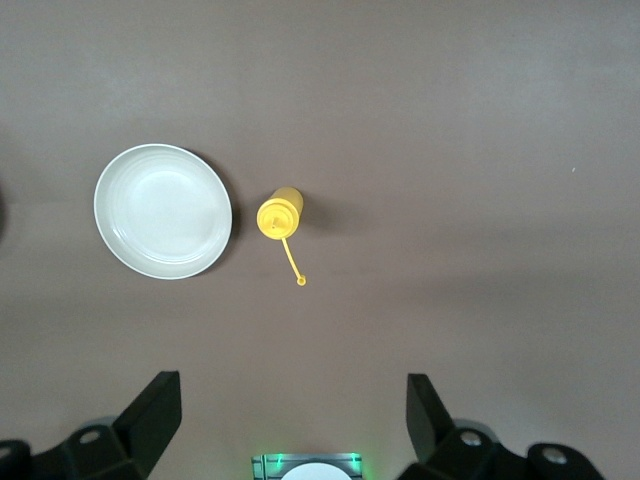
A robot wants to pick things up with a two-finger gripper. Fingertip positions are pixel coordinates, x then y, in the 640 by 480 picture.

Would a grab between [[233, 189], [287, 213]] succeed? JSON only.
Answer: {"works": false, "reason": "finger_hits_object"}

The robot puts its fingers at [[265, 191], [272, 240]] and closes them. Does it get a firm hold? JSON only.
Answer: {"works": true}

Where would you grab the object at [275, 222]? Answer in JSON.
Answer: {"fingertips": [[254, 200], [304, 230]]}

